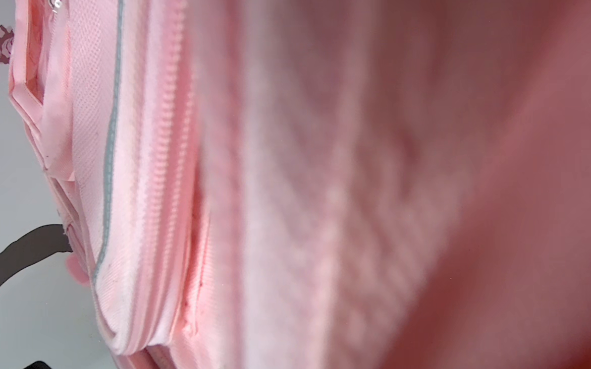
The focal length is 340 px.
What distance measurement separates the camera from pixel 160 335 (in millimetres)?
116

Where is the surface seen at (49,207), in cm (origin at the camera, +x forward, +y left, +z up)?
(64.7, 45.0, -4.3)

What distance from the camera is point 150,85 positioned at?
0.279ft

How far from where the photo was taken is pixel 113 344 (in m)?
0.126

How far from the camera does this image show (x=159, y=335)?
0.116 meters

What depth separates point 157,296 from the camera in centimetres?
10.8

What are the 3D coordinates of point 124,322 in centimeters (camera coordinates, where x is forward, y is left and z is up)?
(11.7, 5.9, -4.5)

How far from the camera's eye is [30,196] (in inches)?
24.81

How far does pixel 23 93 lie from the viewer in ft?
0.739

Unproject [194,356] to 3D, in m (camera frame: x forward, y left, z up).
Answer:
(0.111, 0.033, -0.053)

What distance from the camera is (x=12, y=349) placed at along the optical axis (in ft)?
1.941

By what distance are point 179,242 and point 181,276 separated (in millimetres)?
13

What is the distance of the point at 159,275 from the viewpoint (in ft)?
0.343
